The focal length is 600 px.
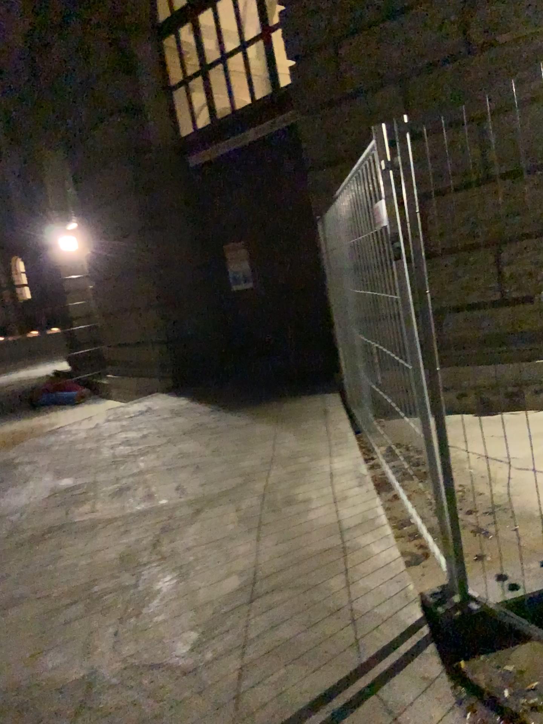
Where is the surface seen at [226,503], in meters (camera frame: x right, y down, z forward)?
(-0.27, 0.93, 3.75)

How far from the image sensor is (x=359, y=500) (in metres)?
3.50

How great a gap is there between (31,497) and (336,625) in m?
2.96

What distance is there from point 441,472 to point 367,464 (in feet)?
5.62

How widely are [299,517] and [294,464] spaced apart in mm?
887

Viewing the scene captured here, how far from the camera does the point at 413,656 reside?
216 centimetres

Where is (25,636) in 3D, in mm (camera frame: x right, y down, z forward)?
(-1098, 1267, 2707)

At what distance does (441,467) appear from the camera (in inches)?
90.7

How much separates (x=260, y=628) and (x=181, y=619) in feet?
1.27

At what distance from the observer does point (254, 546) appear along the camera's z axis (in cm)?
314

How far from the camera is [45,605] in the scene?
2945 millimetres

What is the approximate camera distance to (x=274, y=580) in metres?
2.79

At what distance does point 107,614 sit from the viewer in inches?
109

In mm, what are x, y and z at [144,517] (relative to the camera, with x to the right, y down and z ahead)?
(-786, 1020, 3764)

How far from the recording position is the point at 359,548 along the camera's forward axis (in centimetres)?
295

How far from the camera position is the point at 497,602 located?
86.6 inches
